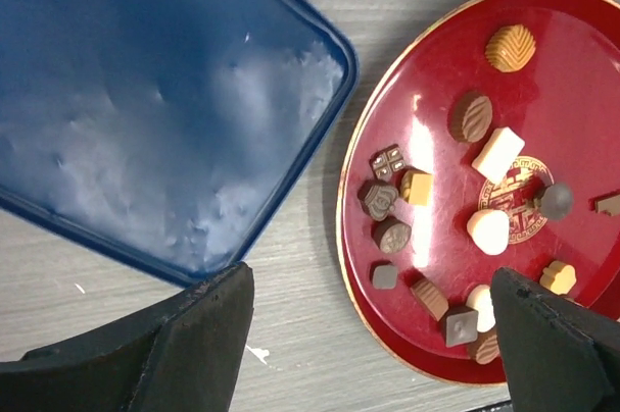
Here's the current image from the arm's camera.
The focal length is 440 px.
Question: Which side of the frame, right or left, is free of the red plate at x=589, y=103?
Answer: Left

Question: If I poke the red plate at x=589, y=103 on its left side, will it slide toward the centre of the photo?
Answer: No

